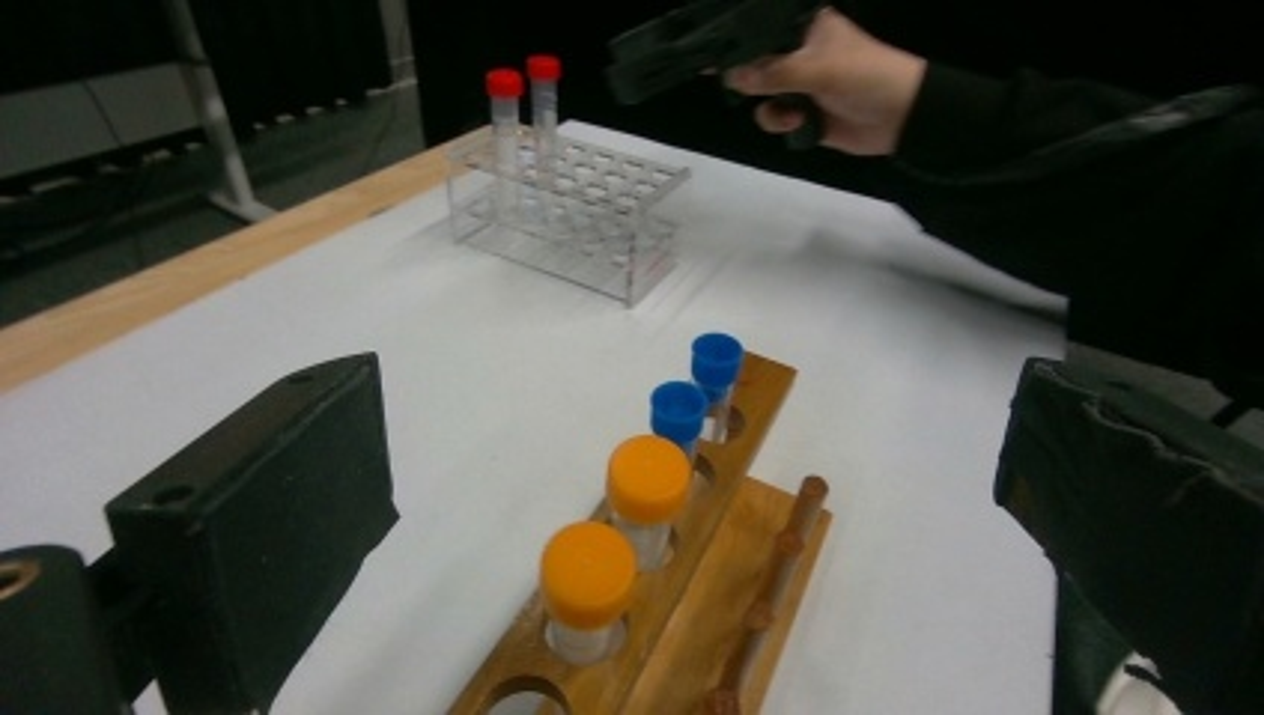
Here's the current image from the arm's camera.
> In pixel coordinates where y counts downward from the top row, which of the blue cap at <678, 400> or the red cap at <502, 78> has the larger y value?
the blue cap
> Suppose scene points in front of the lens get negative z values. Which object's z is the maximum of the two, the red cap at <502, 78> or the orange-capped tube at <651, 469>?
the orange-capped tube
